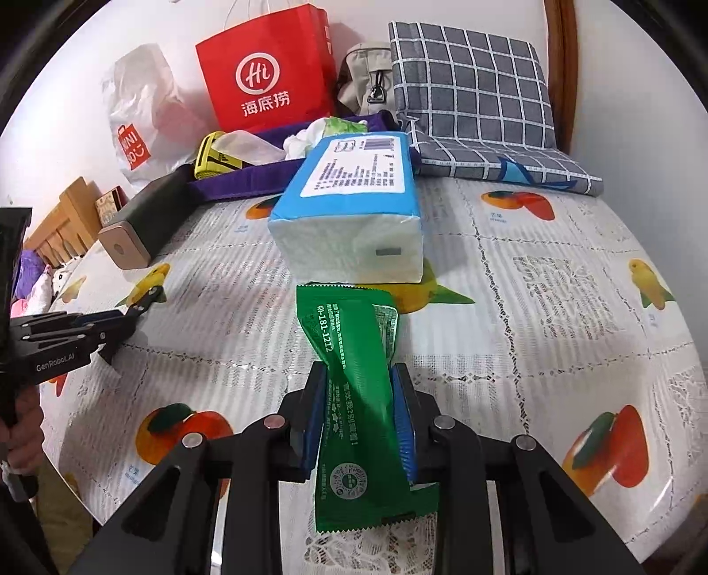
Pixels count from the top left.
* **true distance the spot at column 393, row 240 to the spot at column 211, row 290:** 148mm.
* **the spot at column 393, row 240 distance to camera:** 150mm.
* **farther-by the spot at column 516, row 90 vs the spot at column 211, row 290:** 84mm.
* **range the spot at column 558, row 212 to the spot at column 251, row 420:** 322mm.
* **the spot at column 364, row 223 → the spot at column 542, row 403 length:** 136mm.
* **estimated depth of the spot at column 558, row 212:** 220mm.
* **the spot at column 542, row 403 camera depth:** 111mm.
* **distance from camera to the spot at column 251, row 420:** 127mm.
